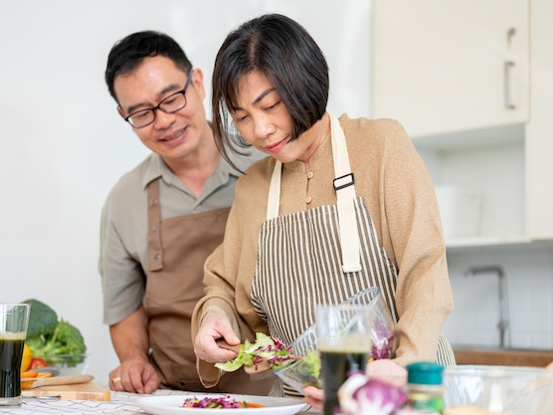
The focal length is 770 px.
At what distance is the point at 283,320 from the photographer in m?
1.54

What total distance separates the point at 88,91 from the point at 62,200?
40cm

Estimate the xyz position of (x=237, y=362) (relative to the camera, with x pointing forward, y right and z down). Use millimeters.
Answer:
(1312, -67, 263)

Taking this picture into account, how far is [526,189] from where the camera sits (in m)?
3.11

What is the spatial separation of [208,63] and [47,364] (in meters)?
1.47

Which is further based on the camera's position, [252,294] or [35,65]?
[35,65]

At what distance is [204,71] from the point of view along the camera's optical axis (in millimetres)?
3023

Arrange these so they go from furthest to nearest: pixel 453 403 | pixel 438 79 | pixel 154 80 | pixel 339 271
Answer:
pixel 438 79 > pixel 154 80 > pixel 339 271 > pixel 453 403

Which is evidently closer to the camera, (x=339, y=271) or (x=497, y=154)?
(x=339, y=271)

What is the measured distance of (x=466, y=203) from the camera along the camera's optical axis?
3.45m

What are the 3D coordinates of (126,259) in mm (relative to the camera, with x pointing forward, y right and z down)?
(2163, -419, 145)

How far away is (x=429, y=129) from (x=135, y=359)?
1917mm

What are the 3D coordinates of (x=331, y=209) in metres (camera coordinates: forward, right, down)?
(1.51, 0.11, 0.00)

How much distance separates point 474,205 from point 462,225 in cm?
13

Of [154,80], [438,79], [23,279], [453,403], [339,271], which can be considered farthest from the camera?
[438,79]

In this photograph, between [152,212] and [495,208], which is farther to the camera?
[495,208]

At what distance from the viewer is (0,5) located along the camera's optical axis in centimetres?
243

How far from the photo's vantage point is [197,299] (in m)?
2.07

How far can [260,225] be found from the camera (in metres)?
1.64

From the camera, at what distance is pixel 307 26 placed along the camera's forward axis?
11.3 feet

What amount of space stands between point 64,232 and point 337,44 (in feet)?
5.39

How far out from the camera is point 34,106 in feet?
8.26

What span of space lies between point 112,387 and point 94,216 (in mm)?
904
